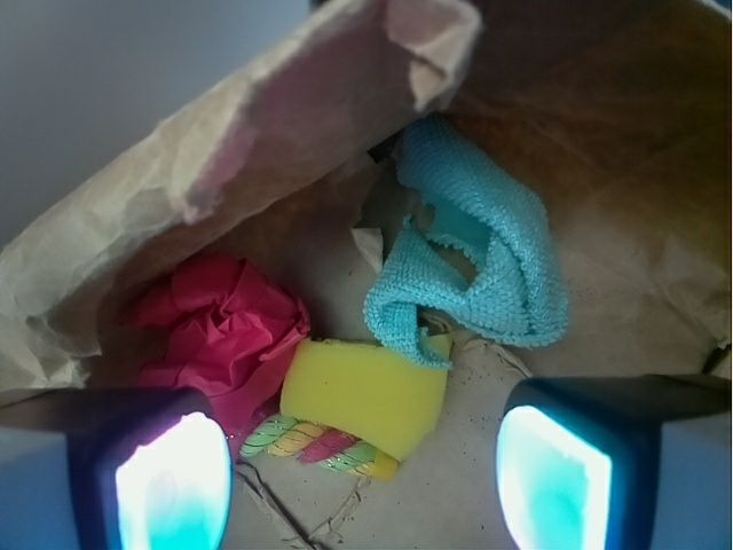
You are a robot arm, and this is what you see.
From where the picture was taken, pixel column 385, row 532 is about 14.7 cm away.
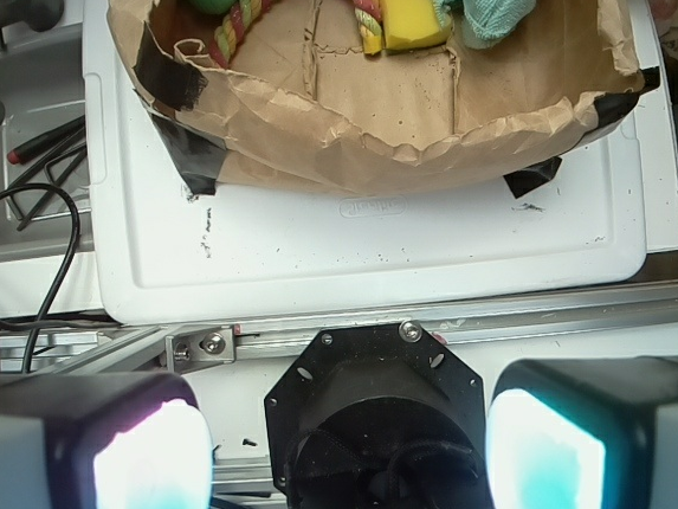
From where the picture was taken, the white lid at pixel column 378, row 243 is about 30.6 cm away.
